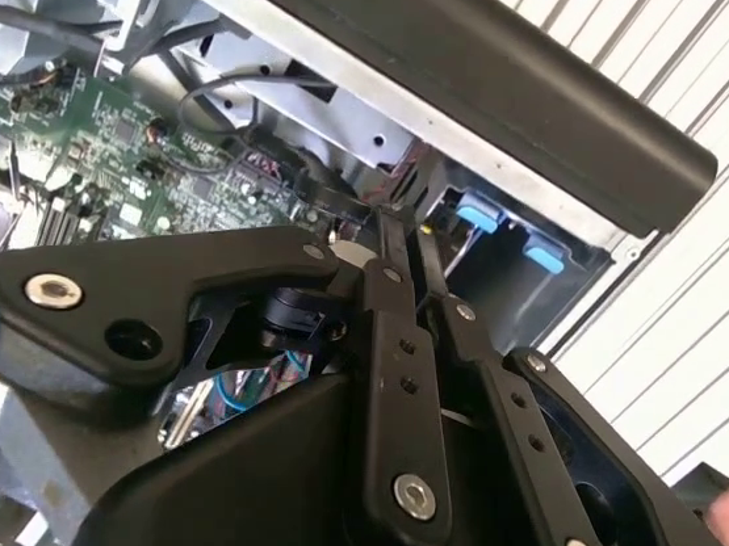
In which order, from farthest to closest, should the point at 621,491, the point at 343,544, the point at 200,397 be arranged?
1. the point at 200,397
2. the point at 621,491
3. the point at 343,544

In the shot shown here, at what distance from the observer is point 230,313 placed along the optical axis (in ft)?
0.33

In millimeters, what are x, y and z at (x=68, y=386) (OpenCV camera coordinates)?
(-37, 14, 66)

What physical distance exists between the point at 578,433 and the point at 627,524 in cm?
1.8

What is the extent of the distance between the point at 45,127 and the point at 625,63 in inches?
14.64

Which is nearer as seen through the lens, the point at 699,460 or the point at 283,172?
the point at 283,172

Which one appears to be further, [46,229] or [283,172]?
[46,229]

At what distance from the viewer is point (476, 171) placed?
179 millimetres

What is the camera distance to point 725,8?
0.942 ft

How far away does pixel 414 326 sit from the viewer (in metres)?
0.10

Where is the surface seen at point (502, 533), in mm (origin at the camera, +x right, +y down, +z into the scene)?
(20, 38, 75)

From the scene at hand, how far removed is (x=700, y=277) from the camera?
14.36 inches

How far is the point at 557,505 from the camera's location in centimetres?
7.4

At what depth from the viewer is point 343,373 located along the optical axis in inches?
3.64

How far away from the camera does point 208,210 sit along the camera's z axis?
35.8cm

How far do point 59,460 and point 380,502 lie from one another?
1.52 inches

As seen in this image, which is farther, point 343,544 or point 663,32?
point 663,32

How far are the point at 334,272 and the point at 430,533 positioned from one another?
0.06m

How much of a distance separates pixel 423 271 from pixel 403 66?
0.233 ft

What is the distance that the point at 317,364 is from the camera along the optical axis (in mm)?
112

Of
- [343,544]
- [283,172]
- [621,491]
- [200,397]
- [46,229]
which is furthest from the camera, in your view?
[200,397]

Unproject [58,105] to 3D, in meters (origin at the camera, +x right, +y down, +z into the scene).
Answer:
(-0.197, -0.108, 0.337)
